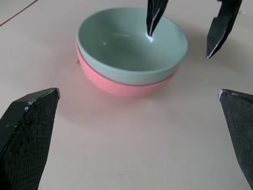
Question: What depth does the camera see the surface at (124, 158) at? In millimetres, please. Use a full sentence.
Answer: The estimated depth of the surface at (124, 158) from the camera is 244 mm.

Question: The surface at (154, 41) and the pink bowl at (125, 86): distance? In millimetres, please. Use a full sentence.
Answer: distance from the surface at (154, 41) to the pink bowl at (125, 86) is roughly 100 mm

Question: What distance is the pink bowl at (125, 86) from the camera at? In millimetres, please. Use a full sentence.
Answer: The pink bowl at (125, 86) appears at a camera distance of 245 mm.

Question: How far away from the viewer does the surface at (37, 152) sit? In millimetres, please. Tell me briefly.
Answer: The camera depth at the surface at (37, 152) is 76 mm.

